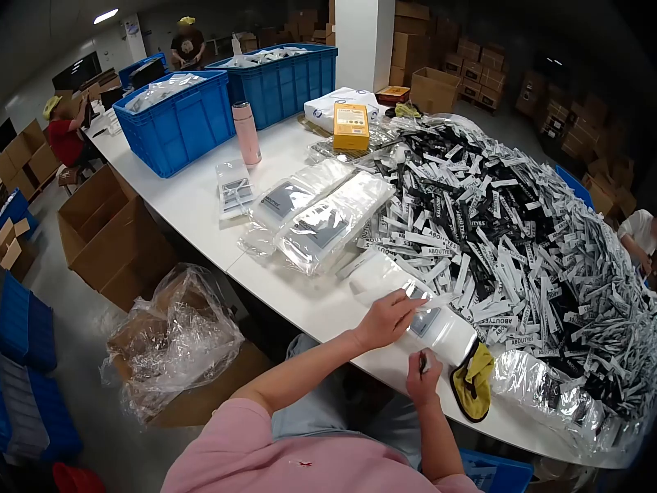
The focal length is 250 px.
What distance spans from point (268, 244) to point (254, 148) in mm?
414

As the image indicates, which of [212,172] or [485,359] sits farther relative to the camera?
[212,172]

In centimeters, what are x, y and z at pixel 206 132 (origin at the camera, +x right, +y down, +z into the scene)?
(-49.2, -46.8, 86.3)

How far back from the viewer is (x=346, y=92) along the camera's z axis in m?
1.063

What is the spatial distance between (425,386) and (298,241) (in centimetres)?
39.8

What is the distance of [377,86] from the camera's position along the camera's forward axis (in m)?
2.428

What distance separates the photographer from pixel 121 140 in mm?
1143

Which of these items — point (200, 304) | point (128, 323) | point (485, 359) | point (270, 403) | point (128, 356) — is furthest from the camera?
point (200, 304)

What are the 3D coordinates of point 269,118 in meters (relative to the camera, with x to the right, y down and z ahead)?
(-0.260, -0.582, 1.015)

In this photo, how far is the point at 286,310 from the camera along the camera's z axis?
0.538 metres

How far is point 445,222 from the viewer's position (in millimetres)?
640

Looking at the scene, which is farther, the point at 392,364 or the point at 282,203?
the point at 282,203

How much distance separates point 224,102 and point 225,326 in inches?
33.84

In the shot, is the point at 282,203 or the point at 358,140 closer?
the point at 282,203

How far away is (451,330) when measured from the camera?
482 mm

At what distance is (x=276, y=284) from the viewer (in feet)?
1.892

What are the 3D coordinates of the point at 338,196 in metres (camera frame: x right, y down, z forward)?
(0.027, -0.128, 0.640)

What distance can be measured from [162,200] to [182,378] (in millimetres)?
615

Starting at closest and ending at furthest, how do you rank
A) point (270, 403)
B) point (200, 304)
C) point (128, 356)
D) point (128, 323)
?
point (270, 403), point (128, 356), point (128, 323), point (200, 304)

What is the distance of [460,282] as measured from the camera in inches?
22.40

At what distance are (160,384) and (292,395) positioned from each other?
46.7cm

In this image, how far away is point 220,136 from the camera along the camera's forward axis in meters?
0.937

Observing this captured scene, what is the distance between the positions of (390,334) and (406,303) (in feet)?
0.183
